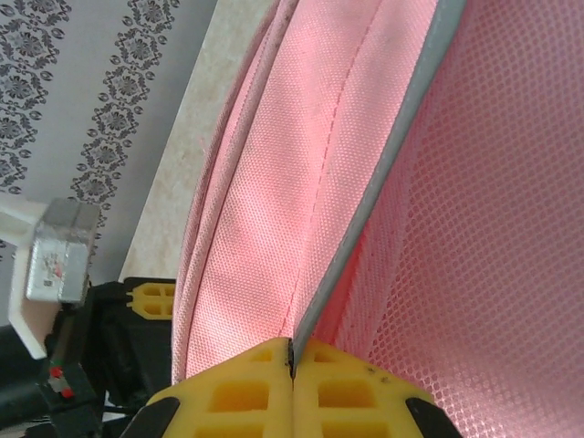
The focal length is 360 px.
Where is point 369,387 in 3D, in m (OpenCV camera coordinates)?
(0.015, 0.032, 0.069)

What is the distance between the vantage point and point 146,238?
0.598 m

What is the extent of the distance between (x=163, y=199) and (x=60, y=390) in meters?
0.426

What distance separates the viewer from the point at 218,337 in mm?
115

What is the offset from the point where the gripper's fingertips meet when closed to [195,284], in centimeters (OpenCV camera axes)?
(-3.3, -1.5, 2.6)

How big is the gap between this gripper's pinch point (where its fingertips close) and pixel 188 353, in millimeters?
46

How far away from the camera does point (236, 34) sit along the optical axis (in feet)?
1.634

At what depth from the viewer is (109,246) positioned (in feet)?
2.189

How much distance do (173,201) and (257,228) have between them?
473mm

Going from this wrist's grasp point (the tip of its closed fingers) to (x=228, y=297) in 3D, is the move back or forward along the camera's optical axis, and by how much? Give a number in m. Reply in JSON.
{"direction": "forward", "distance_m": 0.021}

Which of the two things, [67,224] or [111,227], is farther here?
[111,227]

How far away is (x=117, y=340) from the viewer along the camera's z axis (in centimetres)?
20.3

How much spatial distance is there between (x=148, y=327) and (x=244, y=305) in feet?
0.389

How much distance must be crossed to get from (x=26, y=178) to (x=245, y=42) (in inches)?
15.39

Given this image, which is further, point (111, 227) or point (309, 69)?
point (111, 227)

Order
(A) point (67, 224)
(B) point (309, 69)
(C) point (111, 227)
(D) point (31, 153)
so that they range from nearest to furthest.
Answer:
(B) point (309, 69), (A) point (67, 224), (D) point (31, 153), (C) point (111, 227)

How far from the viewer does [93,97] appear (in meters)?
0.551

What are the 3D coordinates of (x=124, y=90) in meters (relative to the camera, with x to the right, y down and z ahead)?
(-0.270, -0.213, 0.574)

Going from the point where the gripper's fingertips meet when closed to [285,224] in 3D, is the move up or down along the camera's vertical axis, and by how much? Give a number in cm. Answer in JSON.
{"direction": "up", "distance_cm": 3.5}

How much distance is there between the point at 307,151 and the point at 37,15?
1.849 ft

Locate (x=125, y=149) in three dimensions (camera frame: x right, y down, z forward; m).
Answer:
(-0.286, -0.126, 0.612)

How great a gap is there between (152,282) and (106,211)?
0.464m

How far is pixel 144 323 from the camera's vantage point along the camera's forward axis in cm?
20.5

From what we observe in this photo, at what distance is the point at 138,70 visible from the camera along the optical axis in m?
0.573

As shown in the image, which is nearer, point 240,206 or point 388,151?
point 388,151

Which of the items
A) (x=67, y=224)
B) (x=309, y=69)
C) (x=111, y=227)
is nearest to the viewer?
(x=309, y=69)

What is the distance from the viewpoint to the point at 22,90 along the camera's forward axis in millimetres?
496
